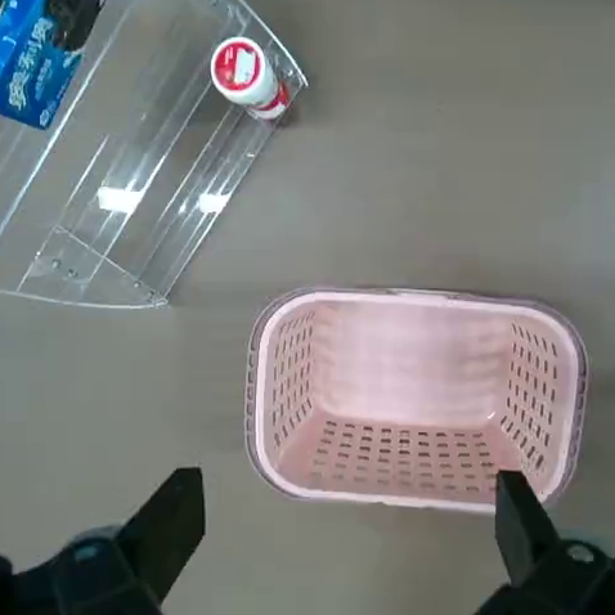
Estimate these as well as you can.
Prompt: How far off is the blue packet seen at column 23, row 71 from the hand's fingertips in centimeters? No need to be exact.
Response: Approximately 38cm.

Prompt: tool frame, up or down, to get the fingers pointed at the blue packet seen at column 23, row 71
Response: Up.

